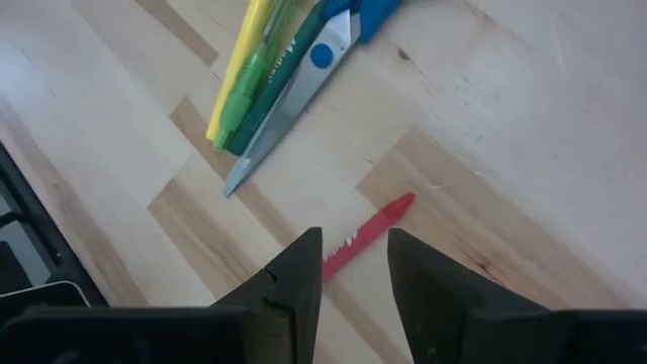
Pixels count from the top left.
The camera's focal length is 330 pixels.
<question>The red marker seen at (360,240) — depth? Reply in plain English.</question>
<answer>13.9 cm from the camera.</answer>
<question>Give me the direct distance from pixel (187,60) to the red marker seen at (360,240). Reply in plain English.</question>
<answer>Just about 13.2 cm.</answer>
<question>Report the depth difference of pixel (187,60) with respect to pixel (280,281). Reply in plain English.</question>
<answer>About 10.8 cm further away.</answer>
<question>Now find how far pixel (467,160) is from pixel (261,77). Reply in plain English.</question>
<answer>Best guess: 9.9 cm.</answer>
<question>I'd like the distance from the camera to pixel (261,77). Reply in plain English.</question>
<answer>It's about 15.4 cm away.</answer>
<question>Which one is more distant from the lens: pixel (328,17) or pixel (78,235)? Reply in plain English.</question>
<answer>Pixel (78,235) is more distant.</answer>
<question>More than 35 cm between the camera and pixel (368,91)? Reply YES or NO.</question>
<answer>NO.</answer>
